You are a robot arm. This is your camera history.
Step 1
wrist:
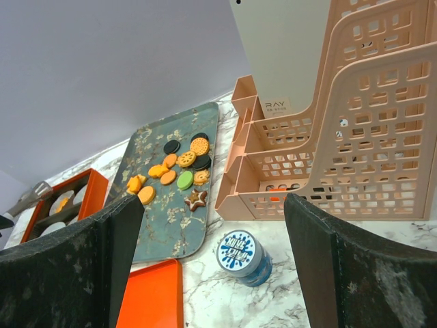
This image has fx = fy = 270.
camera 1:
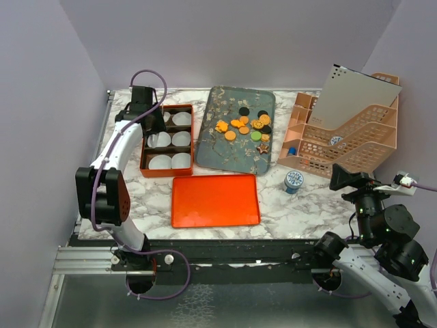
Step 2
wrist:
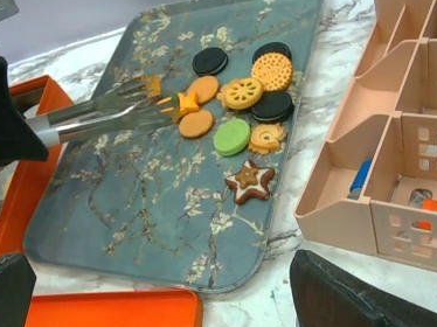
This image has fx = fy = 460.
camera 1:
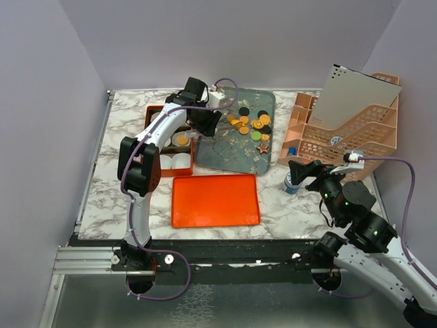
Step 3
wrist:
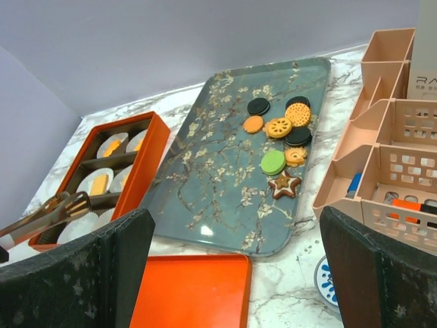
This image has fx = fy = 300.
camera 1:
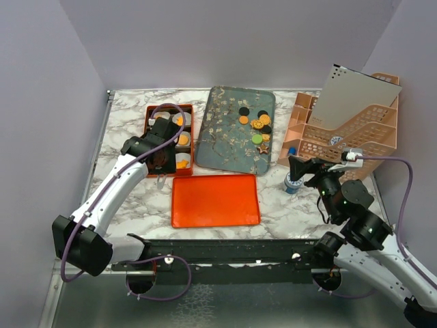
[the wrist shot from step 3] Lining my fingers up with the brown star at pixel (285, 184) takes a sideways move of 2.8 in to the right.
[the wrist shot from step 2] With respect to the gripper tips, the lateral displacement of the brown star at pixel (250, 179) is 3.3 in to the right.
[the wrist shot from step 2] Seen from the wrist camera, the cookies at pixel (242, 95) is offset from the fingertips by 3.3 in to the right.
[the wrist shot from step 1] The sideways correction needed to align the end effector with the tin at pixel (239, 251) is 1.3 in to the right.
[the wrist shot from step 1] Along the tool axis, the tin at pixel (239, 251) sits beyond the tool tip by 2.8 in.
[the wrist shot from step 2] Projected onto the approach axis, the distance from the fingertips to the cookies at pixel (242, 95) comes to 13.6 in.
